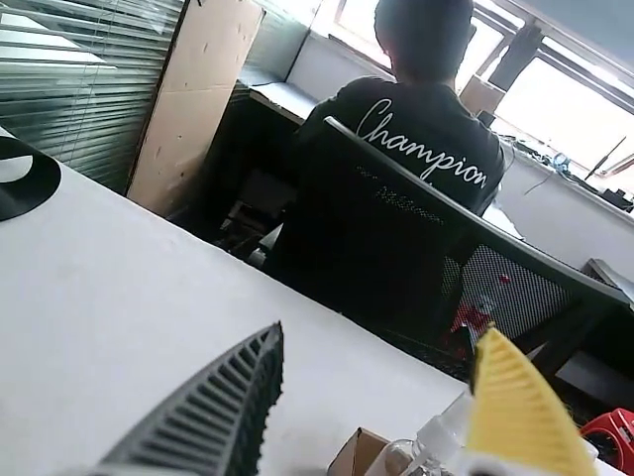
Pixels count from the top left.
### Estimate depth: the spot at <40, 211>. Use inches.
I'd say 17.5 inches.

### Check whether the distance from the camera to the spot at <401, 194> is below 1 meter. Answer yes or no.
Yes

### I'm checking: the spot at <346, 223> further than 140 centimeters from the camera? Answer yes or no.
No

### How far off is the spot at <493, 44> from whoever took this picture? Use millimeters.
Approximately 2113 millimeters.

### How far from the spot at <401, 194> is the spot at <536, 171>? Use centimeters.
Looks like 194.2 centimeters.

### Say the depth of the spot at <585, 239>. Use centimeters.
About 232.3 centimeters from the camera.

